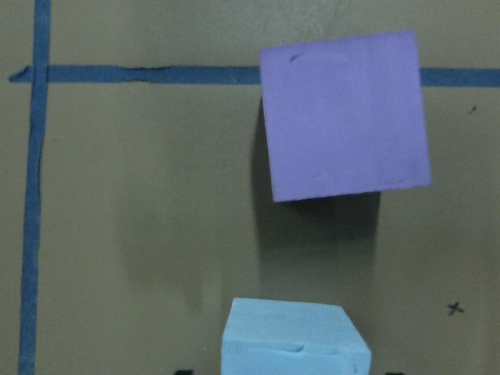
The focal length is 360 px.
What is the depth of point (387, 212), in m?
0.190
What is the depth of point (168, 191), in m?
0.192
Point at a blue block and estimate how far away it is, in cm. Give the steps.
Position in the image: (293, 340)
Edge pixels: (223, 336), (361, 336)
Size in the image = 361 - 223 = 138 px
Actual size: about 5.5 cm
Distance from the camera = focal length * actual size / size in the image = 360 * 5.5 / 138 = 14.3 cm
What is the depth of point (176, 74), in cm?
19.3
